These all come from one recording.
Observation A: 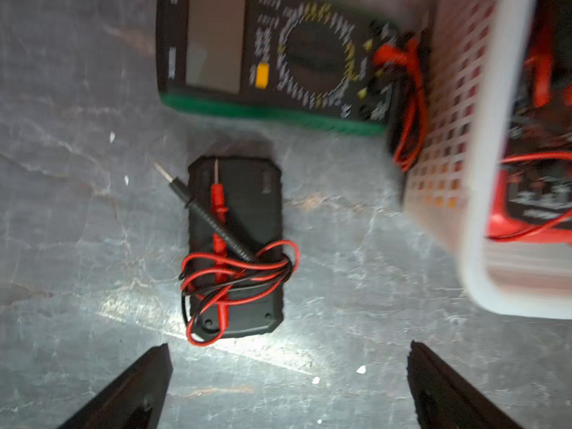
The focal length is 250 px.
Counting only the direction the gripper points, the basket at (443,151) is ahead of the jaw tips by eleven centimetres.
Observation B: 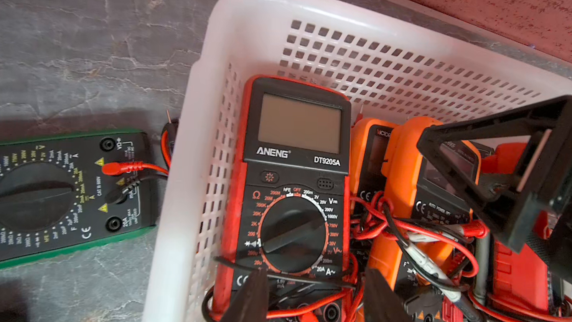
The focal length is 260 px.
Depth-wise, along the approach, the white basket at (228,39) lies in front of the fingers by eleven centimetres.
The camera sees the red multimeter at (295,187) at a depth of eighteen centimetres.
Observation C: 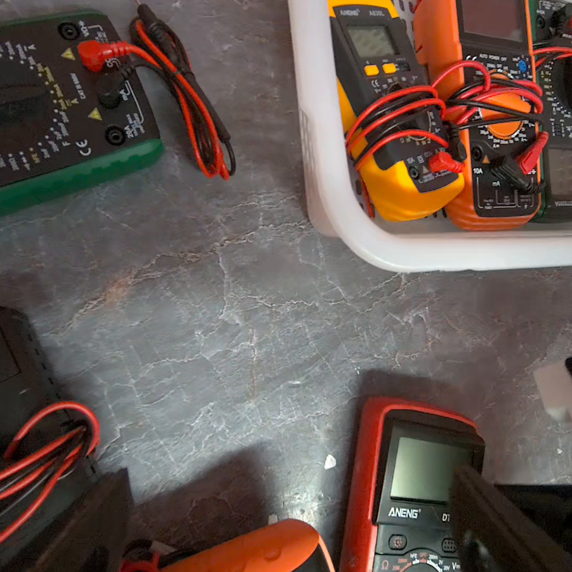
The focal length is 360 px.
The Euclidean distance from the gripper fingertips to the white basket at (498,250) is thirteen centimetres.
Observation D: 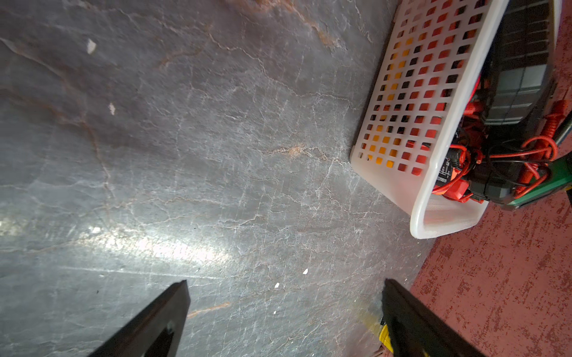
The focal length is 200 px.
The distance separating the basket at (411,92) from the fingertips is twenty centimetres.
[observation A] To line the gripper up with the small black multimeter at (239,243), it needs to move three centimetres to the left.
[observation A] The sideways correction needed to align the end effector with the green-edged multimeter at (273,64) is one centimetre to the left.
